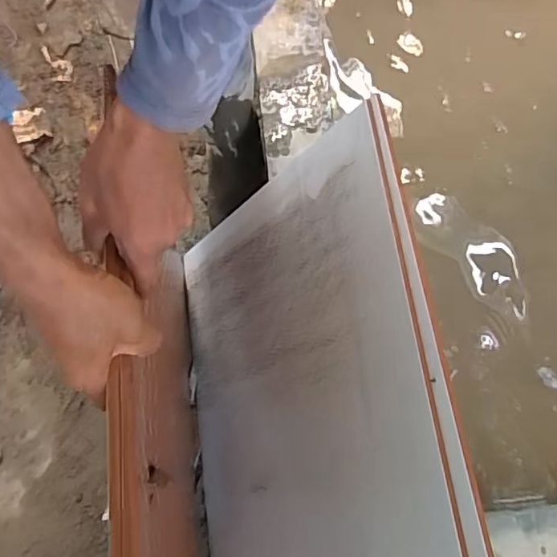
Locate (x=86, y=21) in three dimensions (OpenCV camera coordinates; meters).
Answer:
(-0.406, -0.544, 1.155)

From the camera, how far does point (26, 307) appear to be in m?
0.364

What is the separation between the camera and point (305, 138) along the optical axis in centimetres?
81.7

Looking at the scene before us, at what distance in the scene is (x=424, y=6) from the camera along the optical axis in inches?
39.16

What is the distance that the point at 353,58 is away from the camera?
101.3cm

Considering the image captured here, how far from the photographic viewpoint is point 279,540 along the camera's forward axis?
27.36 inches

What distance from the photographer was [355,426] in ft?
1.914

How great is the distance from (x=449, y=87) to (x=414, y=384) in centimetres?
63.7

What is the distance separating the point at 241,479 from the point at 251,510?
1.82 inches

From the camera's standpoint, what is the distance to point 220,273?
0.865m

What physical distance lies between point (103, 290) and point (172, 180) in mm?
100

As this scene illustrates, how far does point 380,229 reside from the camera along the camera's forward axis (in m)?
0.551

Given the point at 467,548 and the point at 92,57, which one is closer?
the point at 467,548

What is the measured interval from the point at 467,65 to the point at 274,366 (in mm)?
647

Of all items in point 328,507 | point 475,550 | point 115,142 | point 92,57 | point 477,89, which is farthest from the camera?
point 92,57

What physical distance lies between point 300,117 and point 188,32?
49.9cm

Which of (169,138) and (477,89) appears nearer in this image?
(169,138)

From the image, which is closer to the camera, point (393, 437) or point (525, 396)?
point (393, 437)

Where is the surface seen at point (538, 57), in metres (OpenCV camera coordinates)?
(0.477, -0.407, 0.979)

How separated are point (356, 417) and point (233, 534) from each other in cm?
35.0

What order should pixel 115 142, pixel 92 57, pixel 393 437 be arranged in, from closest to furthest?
pixel 115 142, pixel 393 437, pixel 92 57

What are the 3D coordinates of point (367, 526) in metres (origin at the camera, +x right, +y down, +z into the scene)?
(0.092, 0.257, 0.564)

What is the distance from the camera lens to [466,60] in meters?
0.957
